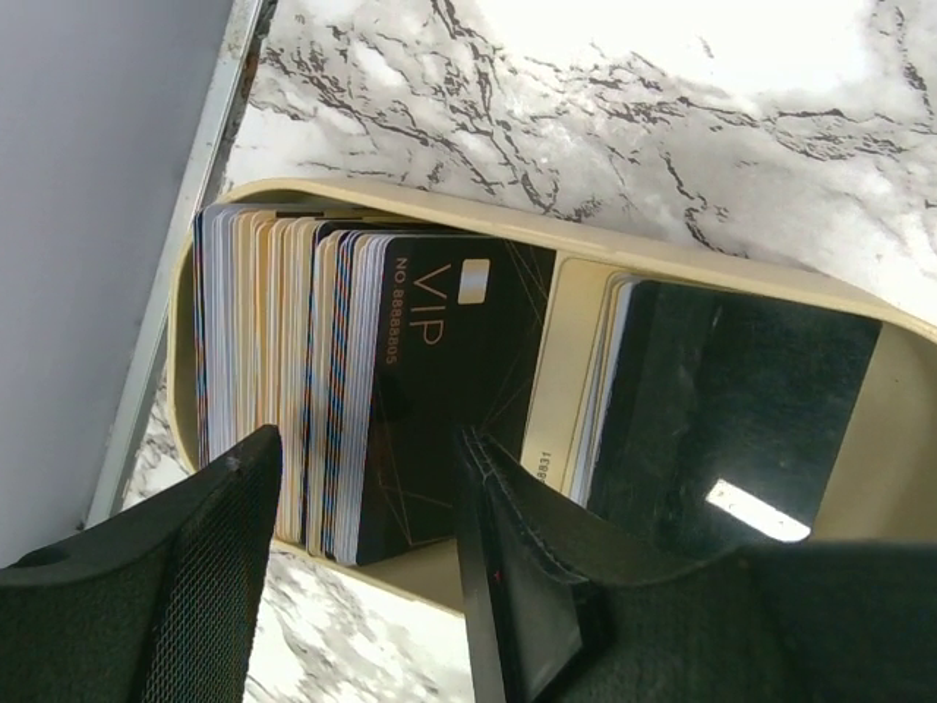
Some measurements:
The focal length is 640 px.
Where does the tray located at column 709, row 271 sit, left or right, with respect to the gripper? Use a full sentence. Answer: The side of the gripper that the tray located at column 709, row 271 is on is the right.
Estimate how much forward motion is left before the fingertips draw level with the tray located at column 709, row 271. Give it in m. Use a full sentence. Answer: Along the tool axis, the tray located at column 709, row 271 sits beyond the tool tip by 0.008m.
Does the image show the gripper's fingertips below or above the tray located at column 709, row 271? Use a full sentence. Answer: In the image, the gripper's fingertips are below the tray located at column 709, row 271.
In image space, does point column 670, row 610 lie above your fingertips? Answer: No.
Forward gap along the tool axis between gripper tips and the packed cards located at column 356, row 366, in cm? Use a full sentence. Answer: The approach depth from the fingertips to the packed cards located at column 356, row 366 is about 1.2cm.
